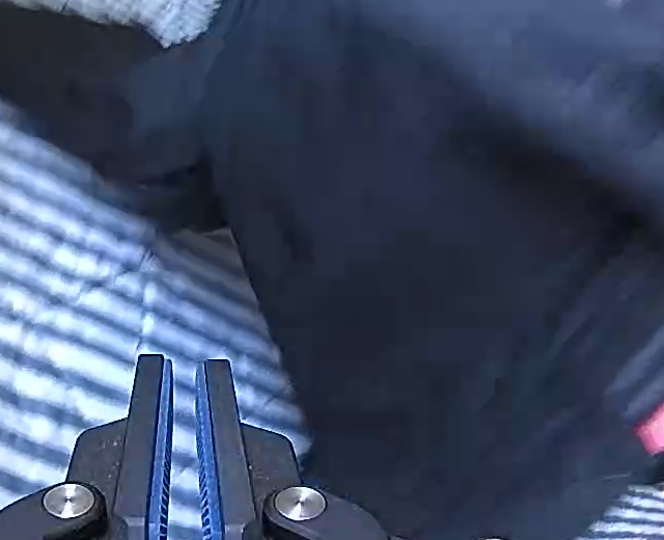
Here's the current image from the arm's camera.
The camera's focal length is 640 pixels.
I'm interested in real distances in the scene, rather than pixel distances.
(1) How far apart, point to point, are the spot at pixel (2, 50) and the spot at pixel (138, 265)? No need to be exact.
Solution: ~20 cm.
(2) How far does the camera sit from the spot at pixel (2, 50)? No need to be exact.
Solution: ~41 cm.
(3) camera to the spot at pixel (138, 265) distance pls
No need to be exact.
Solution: ~41 cm.
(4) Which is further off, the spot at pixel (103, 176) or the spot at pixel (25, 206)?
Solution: The spot at pixel (103, 176).
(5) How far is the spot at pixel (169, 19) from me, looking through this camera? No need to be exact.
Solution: ~64 cm.
